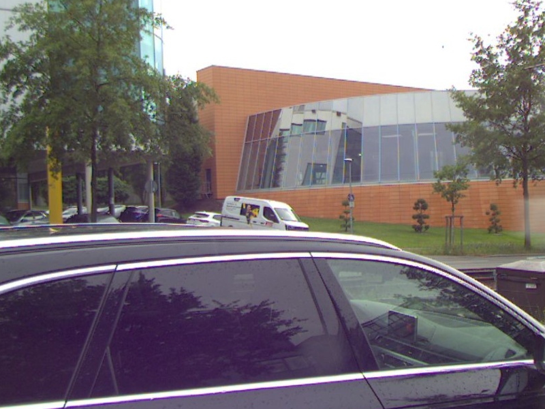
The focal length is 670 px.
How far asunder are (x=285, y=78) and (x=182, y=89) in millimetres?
43343

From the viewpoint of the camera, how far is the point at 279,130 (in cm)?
6031

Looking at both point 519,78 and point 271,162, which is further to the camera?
point 271,162

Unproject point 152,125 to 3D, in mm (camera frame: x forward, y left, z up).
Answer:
(26083, 4660, 2957)

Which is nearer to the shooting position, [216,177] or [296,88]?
[216,177]

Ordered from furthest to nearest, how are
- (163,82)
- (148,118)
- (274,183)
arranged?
(274,183) > (148,118) > (163,82)

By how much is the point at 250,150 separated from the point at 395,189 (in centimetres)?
1767

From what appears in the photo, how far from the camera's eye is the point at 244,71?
6534 centimetres

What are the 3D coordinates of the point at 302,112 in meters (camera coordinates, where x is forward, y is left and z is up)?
(58.85, -2.58, 7.75)

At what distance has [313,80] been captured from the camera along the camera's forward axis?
232 feet

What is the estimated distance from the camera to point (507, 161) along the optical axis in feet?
128

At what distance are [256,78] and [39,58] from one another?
4380cm

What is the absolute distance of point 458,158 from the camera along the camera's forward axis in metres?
34.0

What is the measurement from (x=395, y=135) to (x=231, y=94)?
1833cm

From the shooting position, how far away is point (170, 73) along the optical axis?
2642cm

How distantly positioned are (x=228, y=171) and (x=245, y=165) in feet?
6.60

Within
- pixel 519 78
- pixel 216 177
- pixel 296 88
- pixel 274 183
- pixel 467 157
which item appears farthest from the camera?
pixel 296 88

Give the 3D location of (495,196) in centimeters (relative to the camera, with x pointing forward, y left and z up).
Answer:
(5284, -1758, 58)

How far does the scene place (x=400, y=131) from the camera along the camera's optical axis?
6600 cm

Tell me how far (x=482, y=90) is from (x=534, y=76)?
2673 millimetres

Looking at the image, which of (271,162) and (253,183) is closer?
(271,162)

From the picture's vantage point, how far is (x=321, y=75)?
71334mm

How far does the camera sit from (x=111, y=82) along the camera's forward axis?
22789 millimetres
